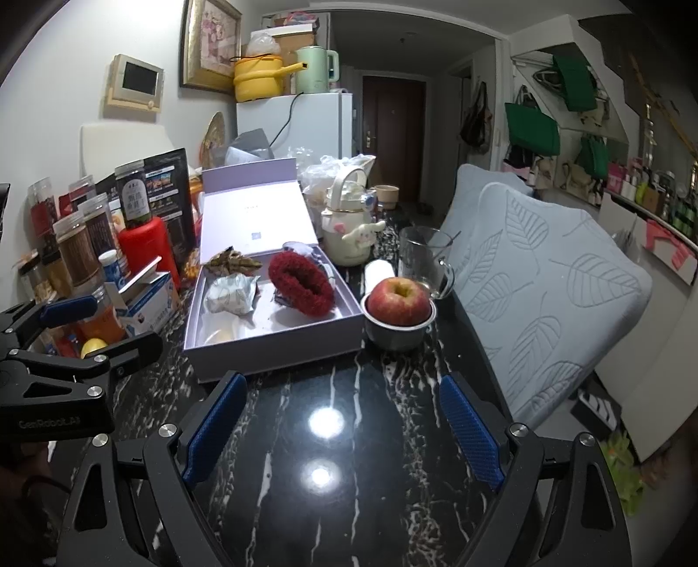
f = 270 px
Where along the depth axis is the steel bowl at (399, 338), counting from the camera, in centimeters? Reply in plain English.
The estimated depth of the steel bowl at (399, 338) from the camera is 32 cm.

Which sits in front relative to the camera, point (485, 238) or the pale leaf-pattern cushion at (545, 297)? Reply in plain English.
Of point (485, 238) and the pale leaf-pattern cushion at (545, 297), nearest the camera position is the pale leaf-pattern cushion at (545, 297).

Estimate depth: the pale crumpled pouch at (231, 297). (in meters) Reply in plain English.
The pale crumpled pouch at (231, 297) lies at roughly 0.37 m from the camera.

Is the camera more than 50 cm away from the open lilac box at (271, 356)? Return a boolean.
False

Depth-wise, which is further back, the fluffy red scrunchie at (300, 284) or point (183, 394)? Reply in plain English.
Looking at the fluffy red scrunchie at (300, 284) and point (183, 394), the one further back is the fluffy red scrunchie at (300, 284).

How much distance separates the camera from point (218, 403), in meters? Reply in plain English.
Seen from the camera, point (218, 403) lies at a depth of 0.09 m.

